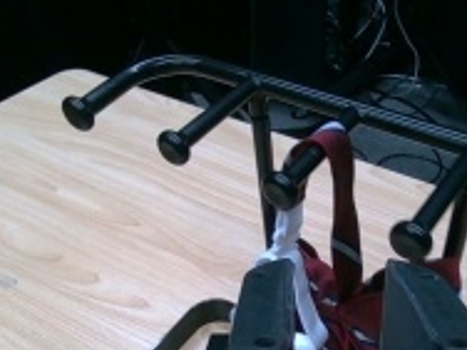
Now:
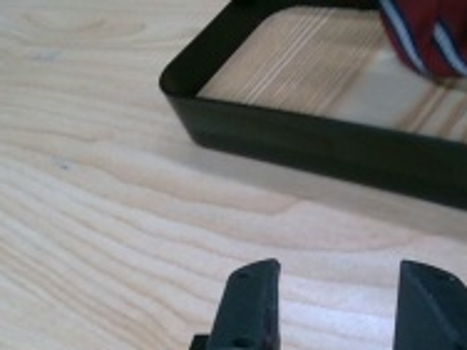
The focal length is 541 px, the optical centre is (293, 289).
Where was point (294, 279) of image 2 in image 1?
out of view
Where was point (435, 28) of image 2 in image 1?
out of view
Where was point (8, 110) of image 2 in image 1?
out of view
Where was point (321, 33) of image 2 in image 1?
out of view
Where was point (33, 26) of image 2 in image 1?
out of view
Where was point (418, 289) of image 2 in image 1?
on the gripper
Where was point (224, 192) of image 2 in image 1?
out of view
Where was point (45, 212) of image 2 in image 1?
out of view
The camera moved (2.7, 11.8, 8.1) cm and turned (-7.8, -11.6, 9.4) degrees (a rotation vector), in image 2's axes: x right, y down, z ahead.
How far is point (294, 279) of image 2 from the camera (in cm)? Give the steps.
Match in image 1: out of view, so can't triangulate
Depth ≈ 19.1 cm
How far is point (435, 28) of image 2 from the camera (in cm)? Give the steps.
Match in image 1: out of view, so can't triangulate
Depth ≈ 19.6 cm
